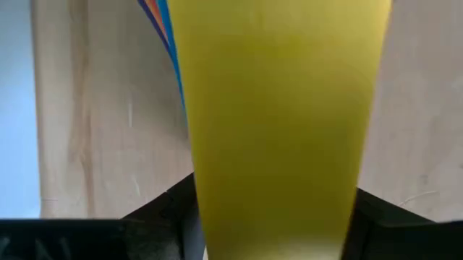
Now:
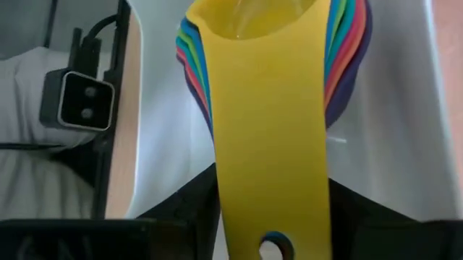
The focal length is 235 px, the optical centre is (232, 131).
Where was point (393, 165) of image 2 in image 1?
[72, 147]
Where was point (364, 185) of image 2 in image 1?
[48, 170]
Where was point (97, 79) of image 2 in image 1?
out of view
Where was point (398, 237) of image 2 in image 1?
on the gripper
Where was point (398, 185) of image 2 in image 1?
[77, 168]
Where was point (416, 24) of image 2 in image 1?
out of view
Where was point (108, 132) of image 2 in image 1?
out of view
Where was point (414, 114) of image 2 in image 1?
[88, 90]
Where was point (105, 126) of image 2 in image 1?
out of view
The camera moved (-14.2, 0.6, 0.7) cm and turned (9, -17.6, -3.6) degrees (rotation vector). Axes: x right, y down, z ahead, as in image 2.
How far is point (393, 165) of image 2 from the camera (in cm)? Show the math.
Match in image 1: (72, 147)
Lens distortion: small
Without the rotation = (72, 147) rotated by (-9, 17.6, 3.6) degrees = (158, 173)
Shift in x = 158 − 393 = -235 px
Pixels from centre = 158 − 232 = -74 px
Depth = (focal length × move right − pixels from centre × move ahead) ÷ shift = (235 × (-14.2) − (-74) × 0.7) ÷ (-235) = (-3337 − (-51.8)) ÷ (-235) = -3285.2 ÷ (-235) = 14.0 cm
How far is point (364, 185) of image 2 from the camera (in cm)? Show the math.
Match in image 1: (48, 170)
Lens distortion: small
Without the rotation = (48, 170) rotated by (-9, 17.6, 3.6) degrees = (138, 191)
Shift in x = 138 − 364 = -226 px
Pixels from centre = 138 − 232 = -94 px
Depth = (focal length × move right − pixels from centre × move ahead) ÷ shift = (235 × (-14.2) − (-94) × 0.7) ÷ (-226) = (-3337 − (-65.8)) ÷ (-226) = -3271.2 ÷ (-226) = 14.5 cm
